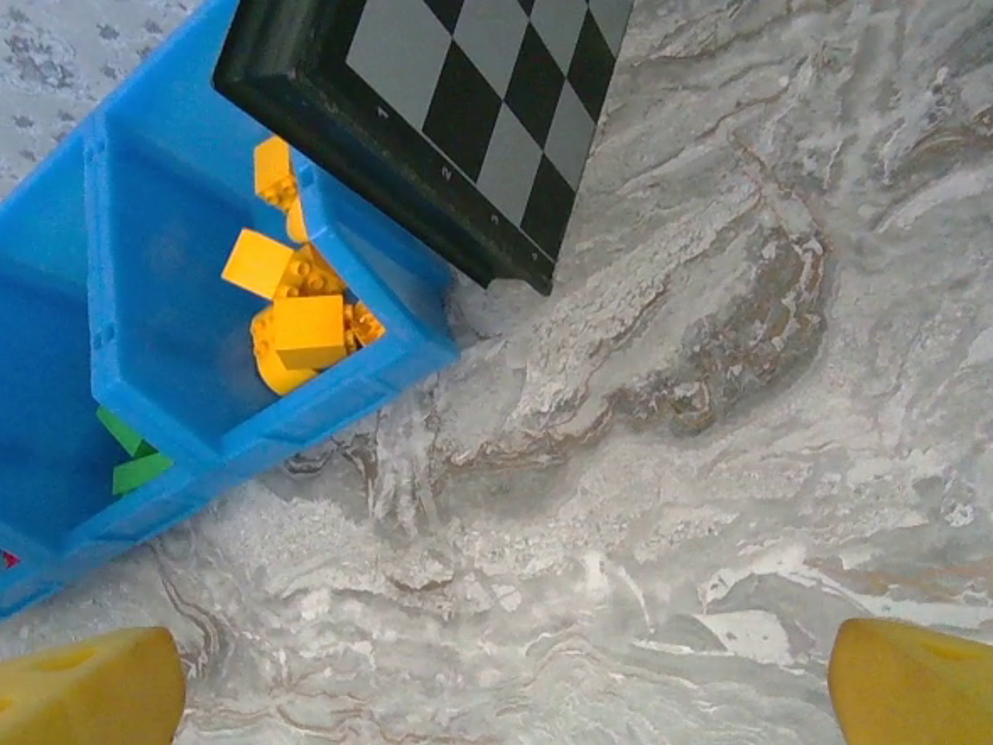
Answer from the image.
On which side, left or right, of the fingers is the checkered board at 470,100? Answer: left
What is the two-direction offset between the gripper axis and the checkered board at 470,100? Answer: 0.012m to the left; 0.070m up
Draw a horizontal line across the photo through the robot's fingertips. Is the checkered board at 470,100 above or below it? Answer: above
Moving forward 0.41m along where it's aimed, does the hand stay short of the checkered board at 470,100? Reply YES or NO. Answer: NO
